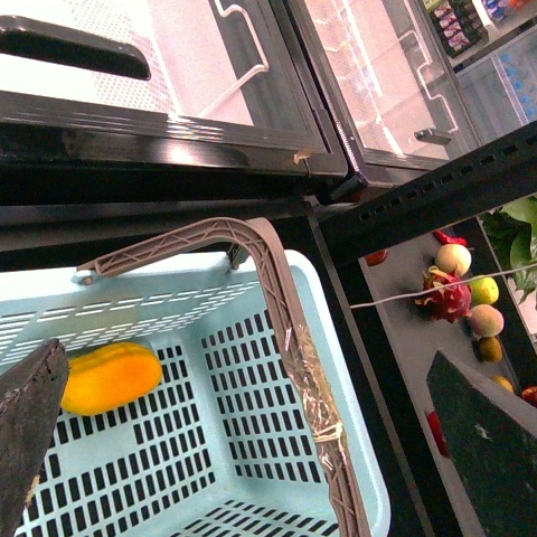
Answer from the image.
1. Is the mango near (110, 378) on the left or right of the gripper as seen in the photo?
left
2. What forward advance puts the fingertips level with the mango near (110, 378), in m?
about 0.252 m
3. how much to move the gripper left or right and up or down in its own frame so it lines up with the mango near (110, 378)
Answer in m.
left: 0.102 m, down: 0.243 m
